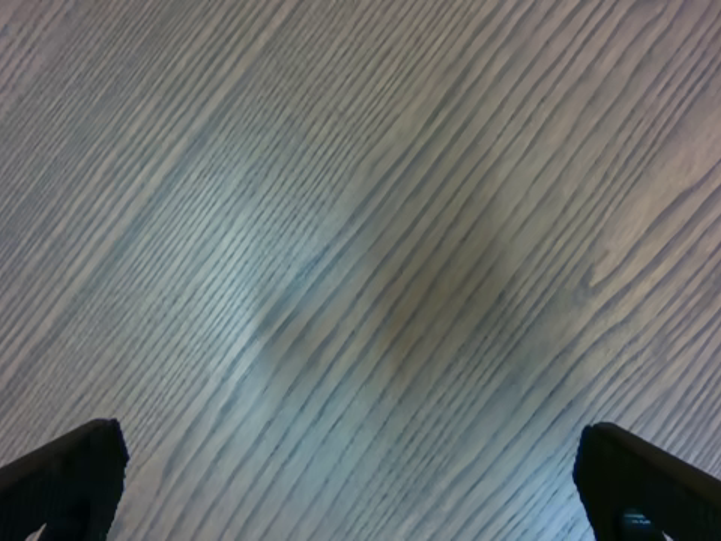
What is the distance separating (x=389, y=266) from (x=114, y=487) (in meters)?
0.178

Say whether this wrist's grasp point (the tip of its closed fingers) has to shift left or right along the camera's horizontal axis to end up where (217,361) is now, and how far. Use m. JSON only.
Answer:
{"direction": "left", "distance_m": 0.072}

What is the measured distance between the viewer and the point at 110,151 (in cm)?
24.9

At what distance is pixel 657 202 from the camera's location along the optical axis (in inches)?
10.09

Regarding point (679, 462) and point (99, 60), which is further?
point (99, 60)

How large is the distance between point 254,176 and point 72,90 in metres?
0.106

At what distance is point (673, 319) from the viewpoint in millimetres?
256

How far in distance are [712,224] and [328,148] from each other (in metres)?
0.205

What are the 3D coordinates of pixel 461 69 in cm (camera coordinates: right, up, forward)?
(5.3, 10.4, 25.4)

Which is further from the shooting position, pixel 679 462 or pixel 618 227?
pixel 618 227

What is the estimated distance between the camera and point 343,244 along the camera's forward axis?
0.252 m

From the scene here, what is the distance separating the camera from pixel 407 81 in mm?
253

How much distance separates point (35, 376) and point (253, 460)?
0.122 meters

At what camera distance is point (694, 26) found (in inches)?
10.11

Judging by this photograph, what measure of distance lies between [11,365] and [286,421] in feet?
0.480

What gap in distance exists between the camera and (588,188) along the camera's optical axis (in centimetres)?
25.5

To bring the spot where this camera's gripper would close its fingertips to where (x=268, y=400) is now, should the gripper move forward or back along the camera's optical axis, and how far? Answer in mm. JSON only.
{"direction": "forward", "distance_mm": 156}

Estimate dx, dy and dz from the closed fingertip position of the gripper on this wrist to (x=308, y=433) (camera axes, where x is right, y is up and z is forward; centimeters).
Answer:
(-2.5, -5.0, 15.7)

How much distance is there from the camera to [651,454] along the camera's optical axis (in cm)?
7.7

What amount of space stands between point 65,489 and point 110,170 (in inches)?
8.32

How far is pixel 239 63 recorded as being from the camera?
251mm

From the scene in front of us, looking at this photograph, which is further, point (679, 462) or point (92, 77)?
point (92, 77)

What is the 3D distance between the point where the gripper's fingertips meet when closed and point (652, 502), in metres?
0.051

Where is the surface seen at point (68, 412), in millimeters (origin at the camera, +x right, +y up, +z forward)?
(-152, -74, 249)

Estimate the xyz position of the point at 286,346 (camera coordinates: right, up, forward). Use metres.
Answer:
(-0.039, -0.039, 0.251)
